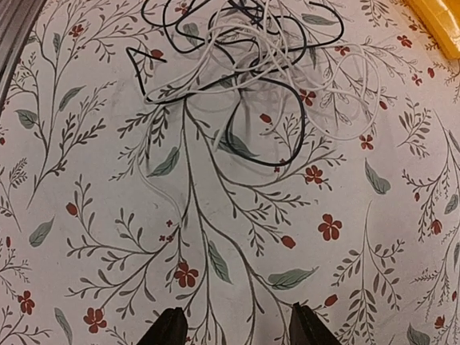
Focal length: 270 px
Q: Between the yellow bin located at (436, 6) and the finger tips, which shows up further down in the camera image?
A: The finger tips.
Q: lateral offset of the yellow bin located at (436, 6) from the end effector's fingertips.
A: 19.2 cm to the right.
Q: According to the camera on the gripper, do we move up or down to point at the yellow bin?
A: Up.
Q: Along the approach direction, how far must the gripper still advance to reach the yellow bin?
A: 16.1 cm.
